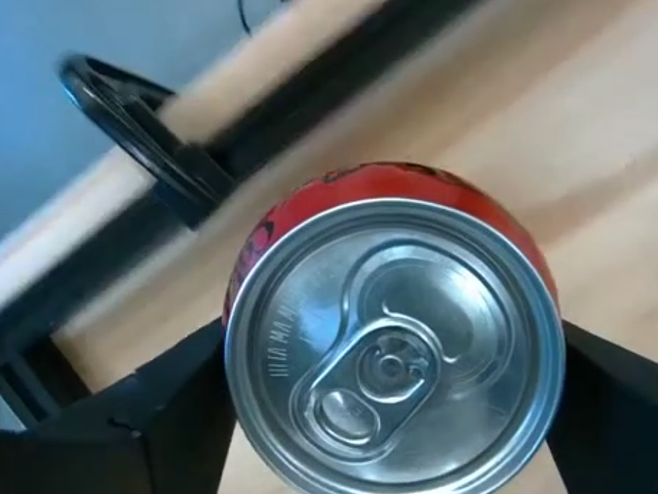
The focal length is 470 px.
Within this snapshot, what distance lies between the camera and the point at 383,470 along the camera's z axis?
8.2cm

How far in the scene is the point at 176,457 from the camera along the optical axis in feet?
0.233

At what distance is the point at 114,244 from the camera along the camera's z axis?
197mm

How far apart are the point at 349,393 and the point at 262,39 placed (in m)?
0.145

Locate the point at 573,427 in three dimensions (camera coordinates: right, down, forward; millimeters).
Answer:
(44, 32, 82)

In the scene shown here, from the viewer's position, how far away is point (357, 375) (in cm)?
7.9

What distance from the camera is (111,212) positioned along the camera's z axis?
0.191 m

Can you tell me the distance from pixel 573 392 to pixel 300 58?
0.485ft

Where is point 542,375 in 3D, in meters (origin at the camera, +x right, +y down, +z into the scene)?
(0.036, 0.021, 0.077)

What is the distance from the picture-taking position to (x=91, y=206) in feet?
0.626

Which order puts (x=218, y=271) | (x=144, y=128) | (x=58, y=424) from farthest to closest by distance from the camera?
1. (x=218, y=271)
2. (x=144, y=128)
3. (x=58, y=424)

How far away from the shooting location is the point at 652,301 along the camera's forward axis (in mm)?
184

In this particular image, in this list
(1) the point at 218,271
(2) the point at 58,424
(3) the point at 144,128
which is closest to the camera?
(2) the point at 58,424

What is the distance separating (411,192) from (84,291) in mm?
175

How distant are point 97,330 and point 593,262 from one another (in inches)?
8.59

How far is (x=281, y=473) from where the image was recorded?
82mm

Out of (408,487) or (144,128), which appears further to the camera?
(144,128)

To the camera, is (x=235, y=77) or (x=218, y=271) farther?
(x=218, y=271)

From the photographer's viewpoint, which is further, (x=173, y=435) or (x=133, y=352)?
(x=133, y=352)

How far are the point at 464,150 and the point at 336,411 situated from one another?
0.135 metres

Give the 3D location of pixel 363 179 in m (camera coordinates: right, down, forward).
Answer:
(0.006, -0.012, 0.080)

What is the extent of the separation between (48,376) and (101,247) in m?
0.065

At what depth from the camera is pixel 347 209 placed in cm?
7.4
